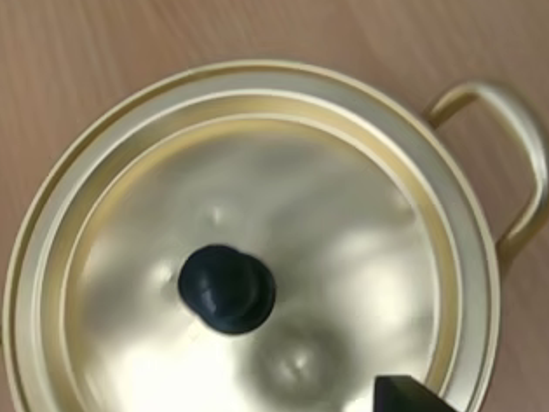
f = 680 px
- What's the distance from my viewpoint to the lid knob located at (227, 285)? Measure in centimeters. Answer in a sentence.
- In this image, the depth of the lid knob located at (227, 285) is roughly 20.5 centimeters.
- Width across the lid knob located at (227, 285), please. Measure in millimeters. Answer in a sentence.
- The lid knob located at (227, 285) is roughly 30 millimeters across.
